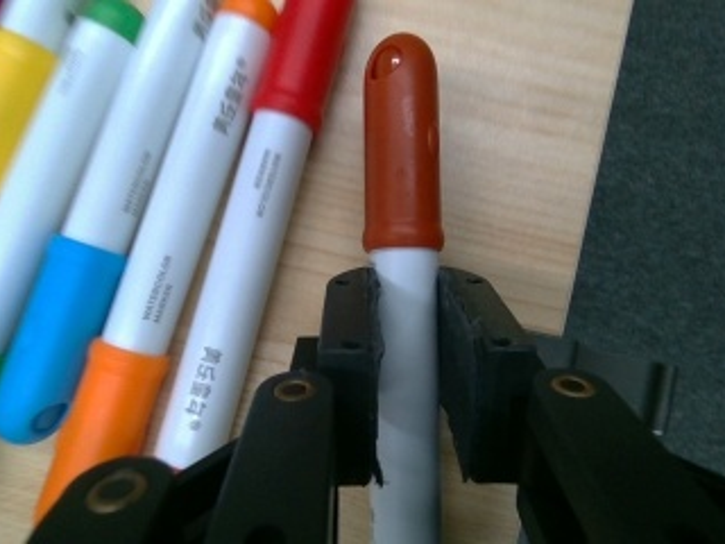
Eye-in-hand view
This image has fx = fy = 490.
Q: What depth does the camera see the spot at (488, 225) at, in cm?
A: Around 12.5 centimetres.
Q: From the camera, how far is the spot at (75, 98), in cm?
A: Around 11.4 centimetres.
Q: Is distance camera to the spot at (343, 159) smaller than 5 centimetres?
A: No.
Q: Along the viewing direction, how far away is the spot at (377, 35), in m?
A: Around 0.129 metres.
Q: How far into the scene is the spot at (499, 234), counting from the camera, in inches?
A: Around 4.9 inches.
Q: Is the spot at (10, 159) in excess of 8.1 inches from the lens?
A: No.
